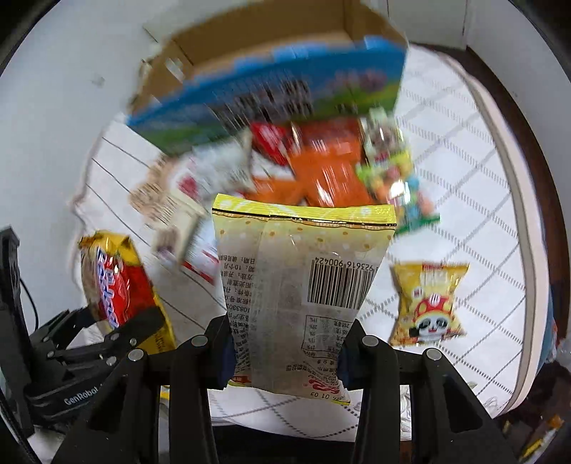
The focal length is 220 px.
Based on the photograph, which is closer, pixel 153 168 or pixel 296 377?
pixel 296 377

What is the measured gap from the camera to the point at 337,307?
2.99 inches

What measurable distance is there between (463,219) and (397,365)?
0.253m

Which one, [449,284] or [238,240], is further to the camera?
[449,284]

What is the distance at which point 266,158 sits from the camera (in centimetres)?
28.7

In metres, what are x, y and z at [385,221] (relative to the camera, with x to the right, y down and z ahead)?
(0.033, -0.007, 0.069)

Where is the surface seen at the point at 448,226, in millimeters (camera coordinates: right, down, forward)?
(201, -19, 223)

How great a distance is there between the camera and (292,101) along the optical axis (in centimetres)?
24.2

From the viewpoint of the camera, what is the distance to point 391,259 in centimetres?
23.9

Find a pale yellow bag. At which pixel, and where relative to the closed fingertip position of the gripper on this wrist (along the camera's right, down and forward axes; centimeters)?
(303, 286), offset (0.4, -2.1, -5.4)

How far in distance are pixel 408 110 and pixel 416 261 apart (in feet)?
0.723

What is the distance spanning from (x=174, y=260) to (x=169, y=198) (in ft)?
0.302

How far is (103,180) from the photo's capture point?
31.2 centimetres

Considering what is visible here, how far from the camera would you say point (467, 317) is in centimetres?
18.6

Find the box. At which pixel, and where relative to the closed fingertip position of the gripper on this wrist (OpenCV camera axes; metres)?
(271,93), offset (-0.022, -0.218, 0.096)

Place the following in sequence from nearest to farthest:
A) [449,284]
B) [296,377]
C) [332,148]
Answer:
[296,377]
[449,284]
[332,148]

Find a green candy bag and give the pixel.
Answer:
(393, 171)

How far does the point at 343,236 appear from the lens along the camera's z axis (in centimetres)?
7.0

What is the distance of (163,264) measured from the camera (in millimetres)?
283

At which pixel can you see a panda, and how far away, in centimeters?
[428,303], 20.4 centimeters

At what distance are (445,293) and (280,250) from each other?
23.0cm
